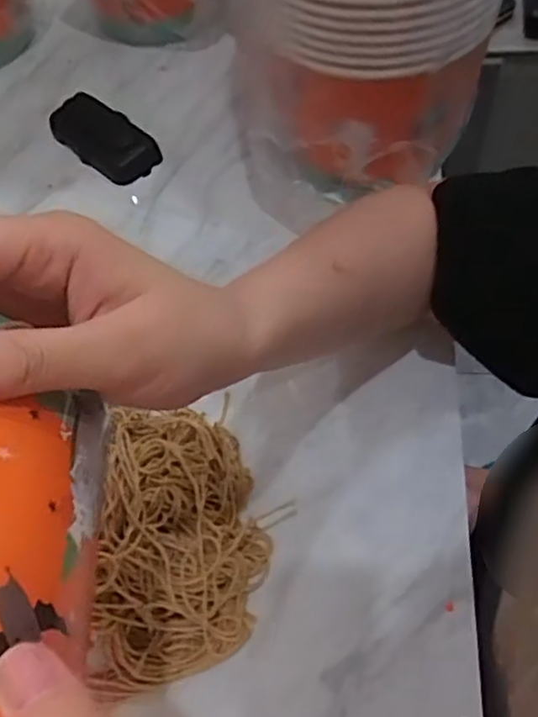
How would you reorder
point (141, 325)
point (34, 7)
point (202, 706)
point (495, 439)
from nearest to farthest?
1. point (141, 325)
2. point (202, 706)
3. point (34, 7)
4. point (495, 439)

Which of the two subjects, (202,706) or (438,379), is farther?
(438,379)

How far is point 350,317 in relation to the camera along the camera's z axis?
1.164ft

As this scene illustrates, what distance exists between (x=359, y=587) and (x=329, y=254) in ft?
0.66

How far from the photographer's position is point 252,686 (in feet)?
1.25

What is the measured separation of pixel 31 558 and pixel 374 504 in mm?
273

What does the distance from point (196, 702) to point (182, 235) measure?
0.34 meters

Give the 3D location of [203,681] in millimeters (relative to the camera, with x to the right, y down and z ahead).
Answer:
(-37, 184, 380)

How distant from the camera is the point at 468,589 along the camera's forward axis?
0.39 m

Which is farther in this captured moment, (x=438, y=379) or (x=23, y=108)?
(x=23, y=108)

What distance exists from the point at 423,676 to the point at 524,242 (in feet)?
0.84

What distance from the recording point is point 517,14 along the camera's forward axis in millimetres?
693

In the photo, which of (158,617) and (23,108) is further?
(23,108)

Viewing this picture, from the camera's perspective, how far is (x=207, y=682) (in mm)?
380

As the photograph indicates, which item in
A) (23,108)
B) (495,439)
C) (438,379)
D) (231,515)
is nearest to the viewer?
(231,515)

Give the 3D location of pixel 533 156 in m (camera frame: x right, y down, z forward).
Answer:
(0.320, -0.244, 0.805)

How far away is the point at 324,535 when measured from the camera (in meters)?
0.42

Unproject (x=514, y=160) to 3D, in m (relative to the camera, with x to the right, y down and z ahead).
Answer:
(0.300, -0.241, 0.812)

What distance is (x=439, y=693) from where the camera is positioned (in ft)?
1.21

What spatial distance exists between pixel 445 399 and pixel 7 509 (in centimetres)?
33.0

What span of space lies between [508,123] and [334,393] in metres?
0.48

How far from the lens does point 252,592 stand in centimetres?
40.2

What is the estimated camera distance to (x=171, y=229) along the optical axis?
0.55 meters
